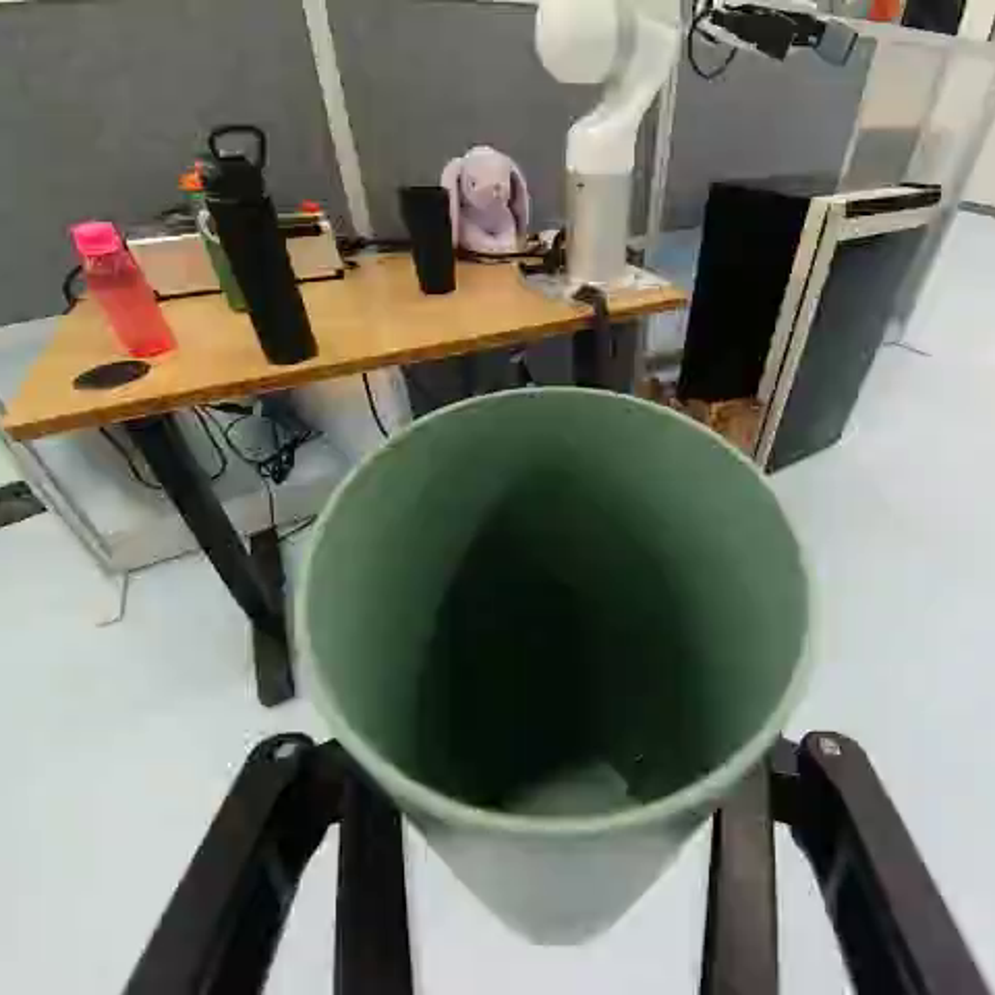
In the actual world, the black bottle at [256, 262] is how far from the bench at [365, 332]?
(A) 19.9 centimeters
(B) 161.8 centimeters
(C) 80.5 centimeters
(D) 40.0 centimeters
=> A
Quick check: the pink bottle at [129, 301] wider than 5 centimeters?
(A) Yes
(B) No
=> A
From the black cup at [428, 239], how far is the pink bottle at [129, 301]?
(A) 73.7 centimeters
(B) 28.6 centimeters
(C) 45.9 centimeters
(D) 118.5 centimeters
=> C
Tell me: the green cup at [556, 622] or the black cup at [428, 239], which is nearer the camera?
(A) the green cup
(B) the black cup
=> A
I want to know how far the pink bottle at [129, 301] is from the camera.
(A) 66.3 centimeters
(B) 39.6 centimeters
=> A
